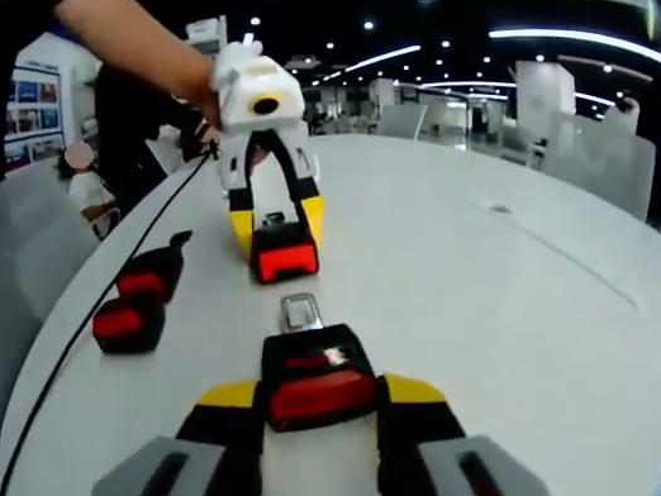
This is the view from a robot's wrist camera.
the spot at pixel (485, 72) camera depth:
414.1 cm
the spot at pixel (336, 186) observed depth:
46.5 cm
the spot at pixel (381, 211) depth estimate:
34.4 cm
which nearer the spot at pixel (423, 399) vs the spot at pixel (184, 199):
the spot at pixel (423, 399)
range to the spot at pixel (523, 305):
16.7 cm
the spot at pixel (339, 313) depth value:
17.7 cm
real distance the spot at pixel (523, 305) to the spot at pixel (381, 211):
21.5 cm
d(the spot at pixel (184, 199), the spot at pixel (336, 186)):
31.1 cm
